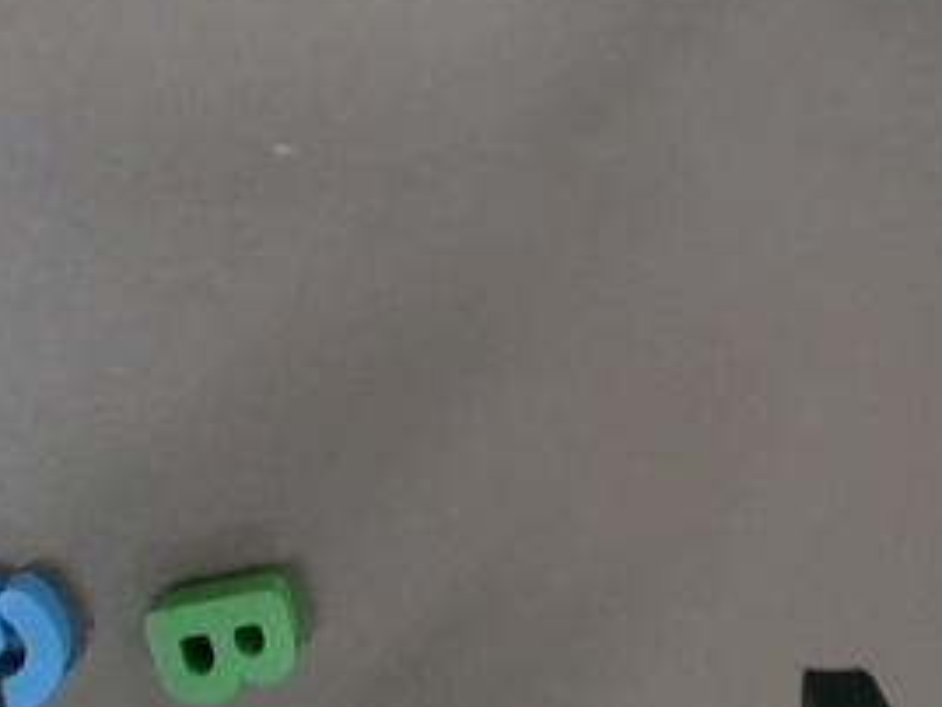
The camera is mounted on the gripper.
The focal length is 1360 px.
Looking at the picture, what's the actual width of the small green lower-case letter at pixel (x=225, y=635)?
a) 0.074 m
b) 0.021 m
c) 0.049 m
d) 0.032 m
d
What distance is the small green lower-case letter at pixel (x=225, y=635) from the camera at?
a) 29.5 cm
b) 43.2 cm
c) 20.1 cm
a
